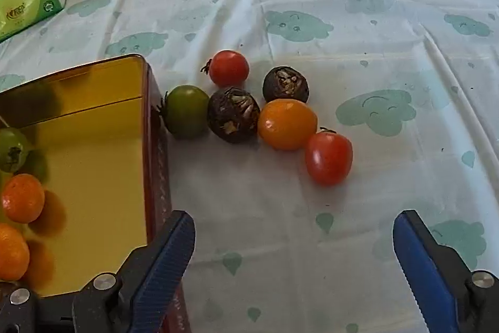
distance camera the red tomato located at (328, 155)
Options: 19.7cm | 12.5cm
19.7cm
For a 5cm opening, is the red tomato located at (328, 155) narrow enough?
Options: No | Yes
Yes
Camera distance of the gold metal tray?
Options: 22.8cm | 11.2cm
22.8cm
